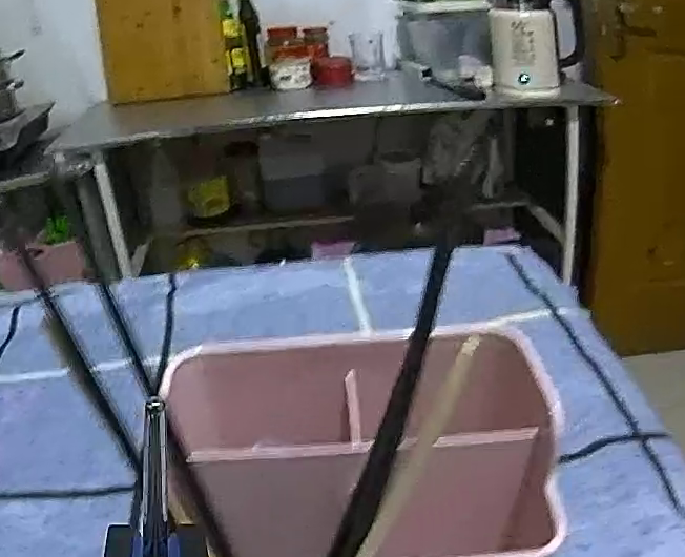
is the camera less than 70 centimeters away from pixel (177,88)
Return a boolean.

false

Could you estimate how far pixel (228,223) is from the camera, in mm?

1606 millimeters

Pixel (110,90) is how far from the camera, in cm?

153.5 centimeters

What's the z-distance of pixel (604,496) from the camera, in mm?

350 millimeters

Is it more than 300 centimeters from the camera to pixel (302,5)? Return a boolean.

false

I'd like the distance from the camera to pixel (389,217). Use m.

1.560 meters

